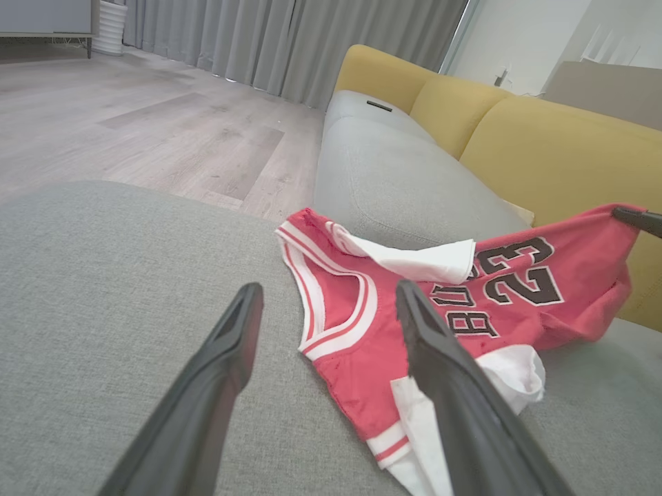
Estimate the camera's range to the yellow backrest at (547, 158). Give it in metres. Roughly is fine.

approximately 1.03 m

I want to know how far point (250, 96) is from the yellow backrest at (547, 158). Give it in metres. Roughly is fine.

approximately 2.57 m

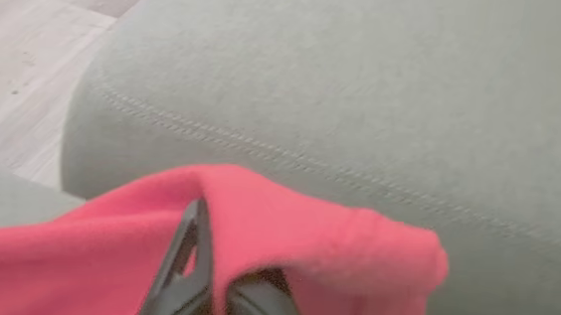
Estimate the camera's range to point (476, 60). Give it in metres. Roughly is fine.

approximately 0.49 m

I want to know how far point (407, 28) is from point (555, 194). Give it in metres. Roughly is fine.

approximately 0.21 m

